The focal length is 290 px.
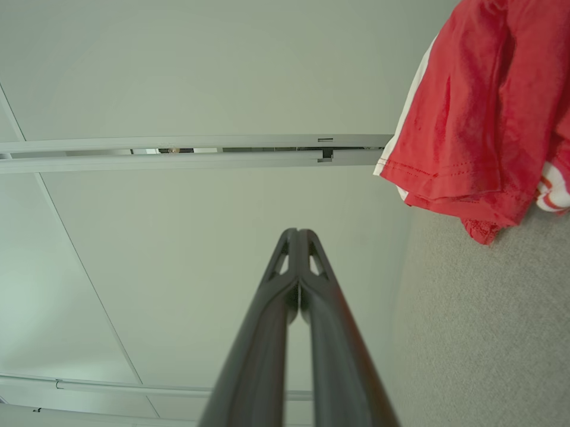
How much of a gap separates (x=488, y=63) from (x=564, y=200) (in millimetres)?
65

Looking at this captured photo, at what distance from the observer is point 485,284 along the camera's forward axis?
18.5cm

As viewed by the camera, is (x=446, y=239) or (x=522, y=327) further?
(x=446, y=239)

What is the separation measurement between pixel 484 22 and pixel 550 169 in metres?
0.067

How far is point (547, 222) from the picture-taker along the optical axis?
0.451 feet

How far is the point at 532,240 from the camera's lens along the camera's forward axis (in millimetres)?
146

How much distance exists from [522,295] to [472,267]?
4.3 cm

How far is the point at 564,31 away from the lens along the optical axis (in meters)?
0.099

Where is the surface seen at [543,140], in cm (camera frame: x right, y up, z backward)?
(10.3, 2.9, -11.2)

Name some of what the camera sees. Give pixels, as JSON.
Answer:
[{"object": "garment", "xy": [503, 107]}]

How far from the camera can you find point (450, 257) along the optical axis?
0.225 meters

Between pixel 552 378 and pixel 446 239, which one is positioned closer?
pixel 552 378

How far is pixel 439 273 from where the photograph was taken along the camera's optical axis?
242mm

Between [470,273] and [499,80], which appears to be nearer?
[499,80]

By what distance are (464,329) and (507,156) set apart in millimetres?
143

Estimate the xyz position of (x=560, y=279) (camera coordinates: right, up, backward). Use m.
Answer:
(0.130, -0.031, -0.132)

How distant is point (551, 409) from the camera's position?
0.138 meters

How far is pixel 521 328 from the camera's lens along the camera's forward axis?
15.7 centimetres
